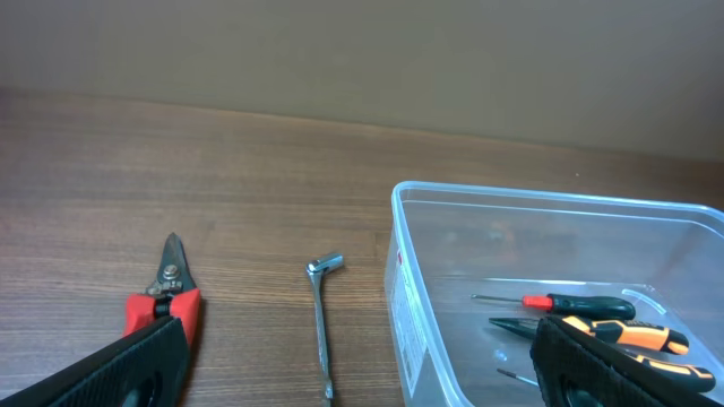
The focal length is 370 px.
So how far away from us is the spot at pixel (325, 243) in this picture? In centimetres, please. 36.4 cm or so.
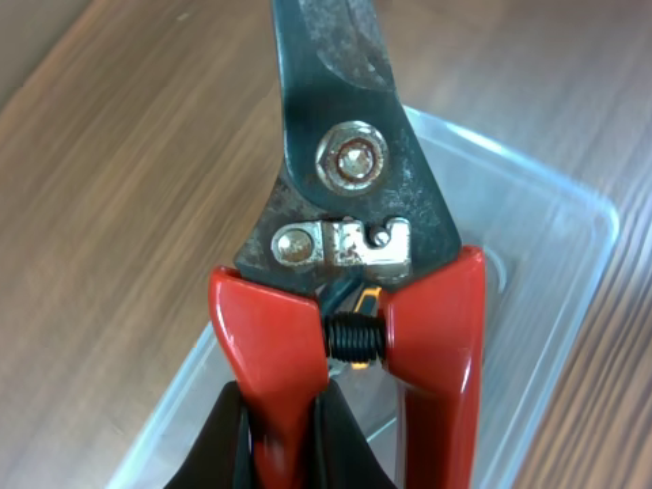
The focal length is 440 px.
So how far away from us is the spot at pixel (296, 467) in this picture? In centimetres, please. 8.2 cm or so.
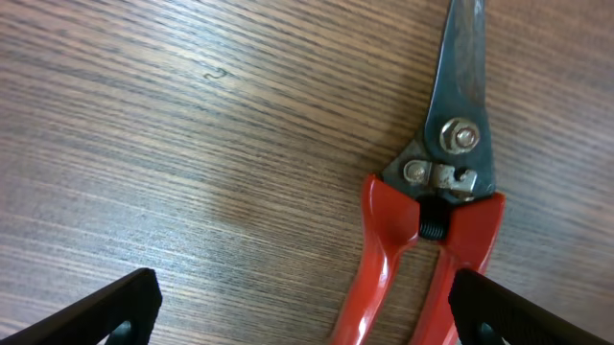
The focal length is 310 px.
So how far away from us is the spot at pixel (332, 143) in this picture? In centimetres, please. 11.8 cm or so.
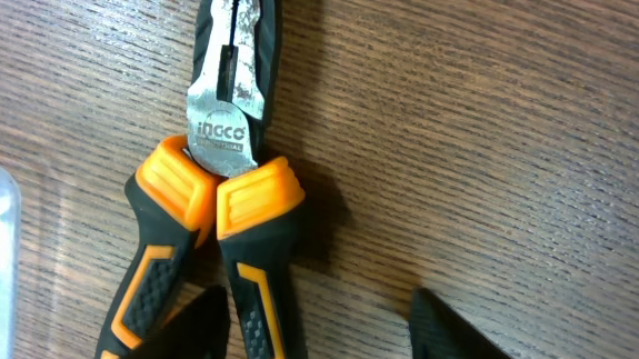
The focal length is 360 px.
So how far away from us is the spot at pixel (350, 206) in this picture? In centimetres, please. 9.5 cm or so.
